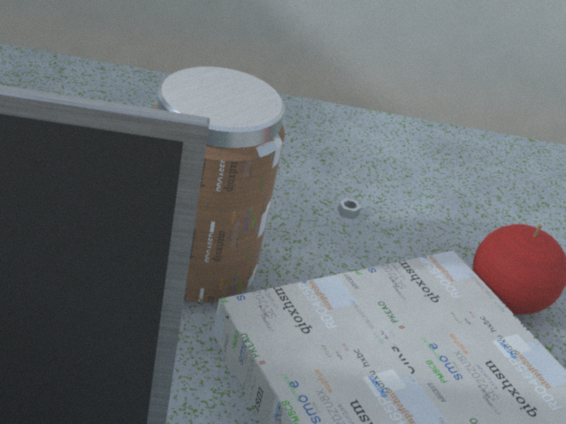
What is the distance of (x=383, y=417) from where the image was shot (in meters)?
0.45

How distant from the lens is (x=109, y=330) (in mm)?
357

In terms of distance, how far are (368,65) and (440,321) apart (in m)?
0.42

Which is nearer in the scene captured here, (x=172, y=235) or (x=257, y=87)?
(x=172, y=235)

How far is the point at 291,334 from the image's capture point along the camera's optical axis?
1.608ft

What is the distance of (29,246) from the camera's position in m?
0.34

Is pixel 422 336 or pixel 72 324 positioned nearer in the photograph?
pixel 72 324

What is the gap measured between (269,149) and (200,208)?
0.06 m

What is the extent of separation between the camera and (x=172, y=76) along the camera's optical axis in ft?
1.64

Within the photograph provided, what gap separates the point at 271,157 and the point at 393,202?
8.83 inches

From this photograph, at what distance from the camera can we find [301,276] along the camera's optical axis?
58.6 cm

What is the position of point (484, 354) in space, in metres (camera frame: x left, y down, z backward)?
(-0.128, 0.091, -0.506)

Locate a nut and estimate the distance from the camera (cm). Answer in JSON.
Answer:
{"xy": [348, 208], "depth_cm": 65.2}

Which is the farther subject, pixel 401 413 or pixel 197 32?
pixel 197 32

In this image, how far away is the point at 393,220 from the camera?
0.67 meters

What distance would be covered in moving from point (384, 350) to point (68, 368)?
8.09 inches

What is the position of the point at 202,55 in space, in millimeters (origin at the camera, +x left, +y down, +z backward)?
(88, -173, -876)

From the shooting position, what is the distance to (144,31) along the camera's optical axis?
33.95 inches
